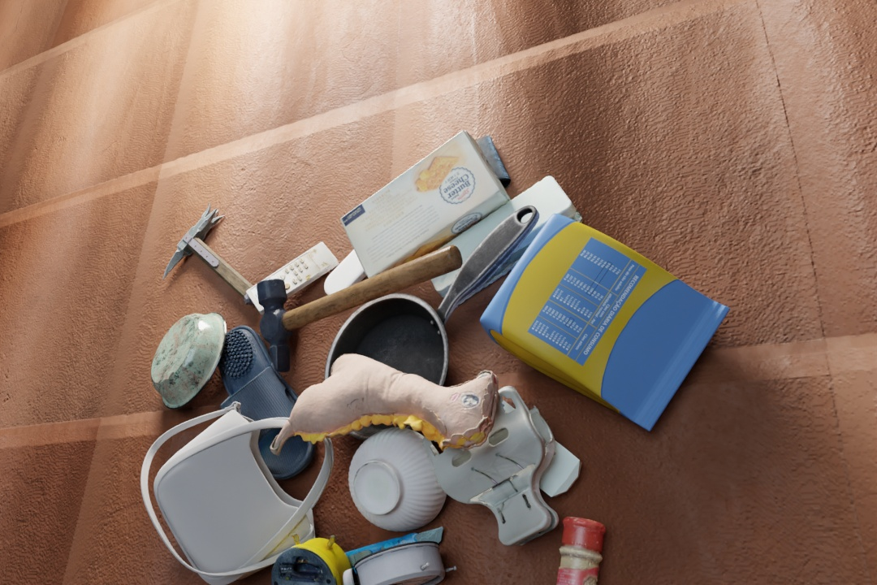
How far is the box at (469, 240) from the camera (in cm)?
94.2
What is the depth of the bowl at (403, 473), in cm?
83.9
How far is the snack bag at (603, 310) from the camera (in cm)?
80.6
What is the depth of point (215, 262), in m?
1.146
